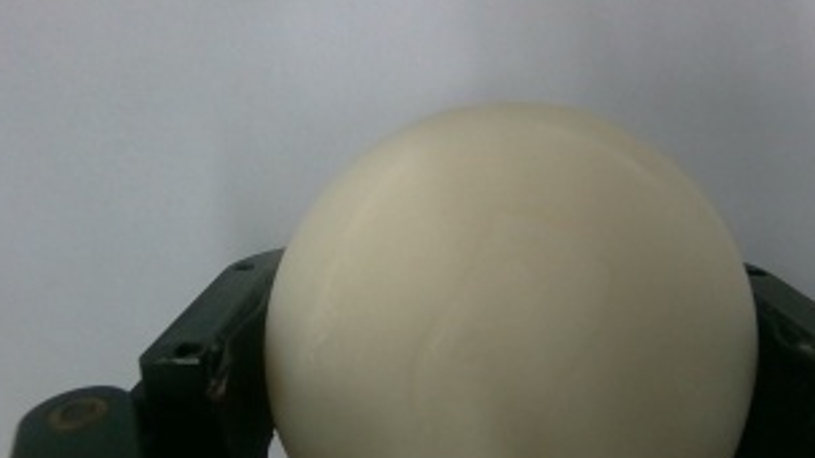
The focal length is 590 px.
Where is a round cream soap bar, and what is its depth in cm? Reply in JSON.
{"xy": [513, 322], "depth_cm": 6.1}
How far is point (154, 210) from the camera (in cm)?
11.0
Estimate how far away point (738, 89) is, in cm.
10.8
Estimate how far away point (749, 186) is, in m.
0.109
